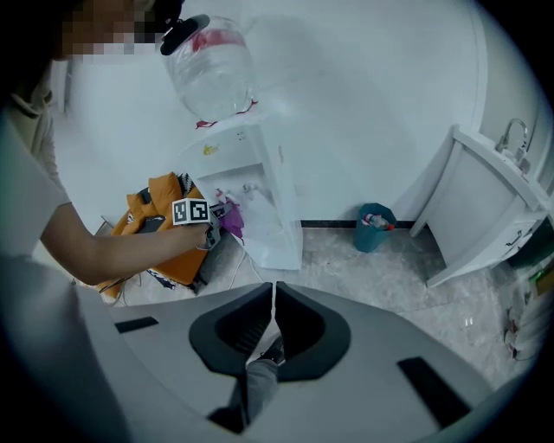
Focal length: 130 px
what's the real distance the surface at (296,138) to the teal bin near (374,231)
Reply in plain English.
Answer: The distance from the surface at (296,138) to the teal bin near (374,231) is 63.4 cm.
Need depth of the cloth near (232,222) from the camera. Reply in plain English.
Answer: The z-distance from the camera to the cloth near (232,222) is 47.3 cm.
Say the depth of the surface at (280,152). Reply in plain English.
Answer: The surface at (280,152) lies at roughly 42.5 cm from the camera.
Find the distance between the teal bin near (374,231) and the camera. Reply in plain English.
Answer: In camera coordinates, the teal bin near (374,231) has a depth of 61.4 cm.
